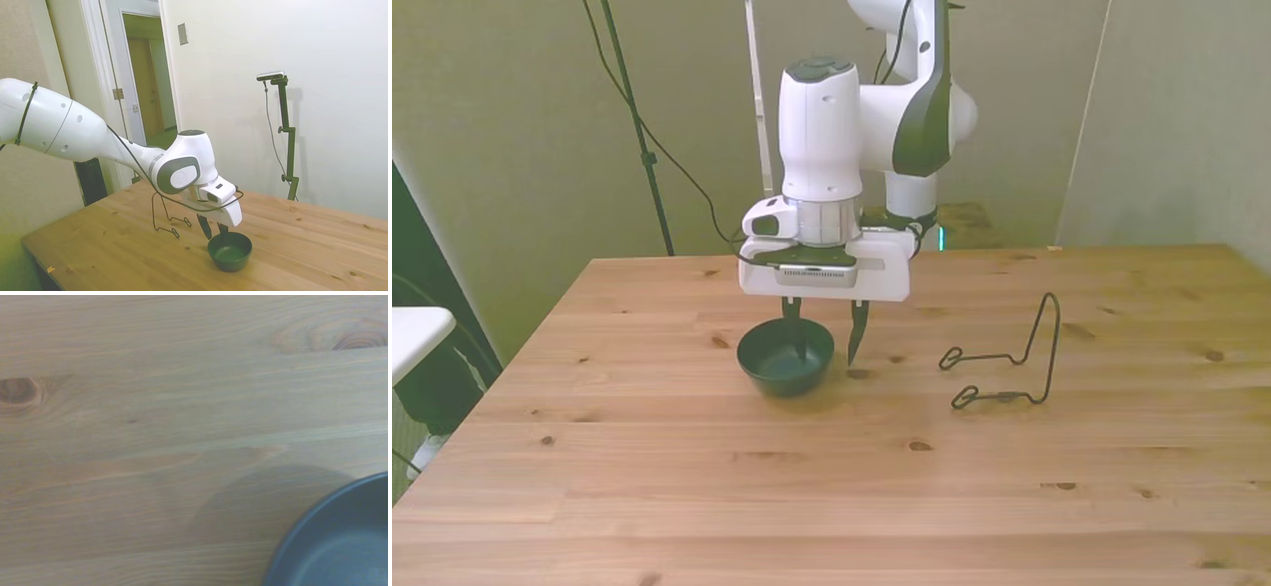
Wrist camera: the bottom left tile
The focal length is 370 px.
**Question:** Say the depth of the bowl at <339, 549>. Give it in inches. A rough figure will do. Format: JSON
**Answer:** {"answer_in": 7}

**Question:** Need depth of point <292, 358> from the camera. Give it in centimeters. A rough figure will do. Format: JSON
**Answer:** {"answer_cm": 20}

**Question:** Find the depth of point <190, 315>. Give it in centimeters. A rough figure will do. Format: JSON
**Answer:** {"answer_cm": 20}

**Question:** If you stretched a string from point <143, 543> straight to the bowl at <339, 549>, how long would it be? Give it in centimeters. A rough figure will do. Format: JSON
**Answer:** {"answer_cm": 9}

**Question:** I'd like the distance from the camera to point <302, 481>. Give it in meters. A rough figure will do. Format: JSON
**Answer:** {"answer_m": 0.19}

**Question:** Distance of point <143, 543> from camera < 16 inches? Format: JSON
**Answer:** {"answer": true}

